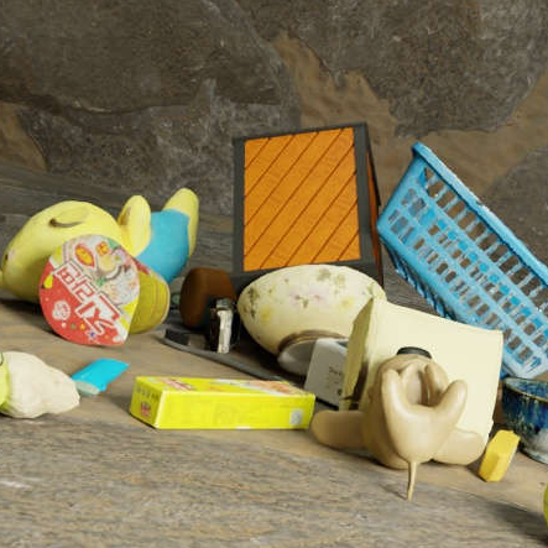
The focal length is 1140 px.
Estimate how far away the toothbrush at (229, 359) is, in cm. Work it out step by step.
Edge pixels: (163, 333), (286, 378)
Physical size across the line of sight ≈ 12.4 cm
Size in the image = √((286 − 163)² + (378 − 333)²) = 131 px
Depth = focal length × physical size / size in the image = 1140 × 12.4 / 131 = 107.9 cm
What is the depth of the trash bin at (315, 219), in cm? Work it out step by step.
Edge pixels: (240, 136), (240, 295)
Physical size across the line of sight ≈ 16.3 cm
Size in the image = 295 − 136 = 159 px
Depth = focal length × physical size / size in the image = 1140 × 16.3 / 159 = 116.9 cm
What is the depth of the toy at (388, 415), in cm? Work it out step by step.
Edge pixels: (322, 444), (432, 359)
Physical size across the line of sight ≈ 10.0 cm
Size in the image = √((432 − 322)² + (444 − 359)²) = 139 px
Depth = focal length × physical size / size in the image = 1140 × 10.0 / 139 = 82.0 cm
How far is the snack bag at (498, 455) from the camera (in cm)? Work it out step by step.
Edge pixels: (509, 430), (486, 482)
Physical size across the line of sight ≈ 4.5 cm
Size in the image = √((509 − 486)² + (482 − 430)²) = 57 px
Depth = focal length × physical size / size in the image = 1140 × 4.5 / 57 = 90.0 cm
